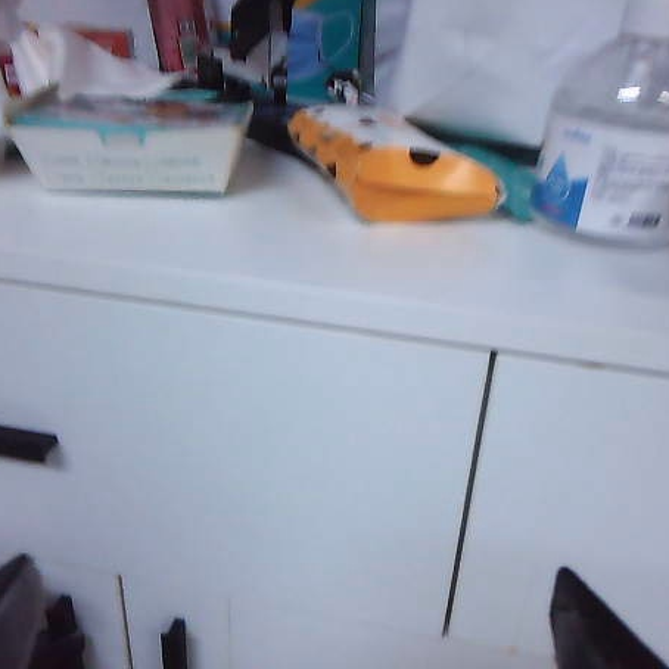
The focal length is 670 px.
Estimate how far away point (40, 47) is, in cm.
59.8
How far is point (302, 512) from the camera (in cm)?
36.6
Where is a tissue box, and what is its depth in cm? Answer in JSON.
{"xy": [171, 142], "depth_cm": 38.7}
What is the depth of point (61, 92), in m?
0.467
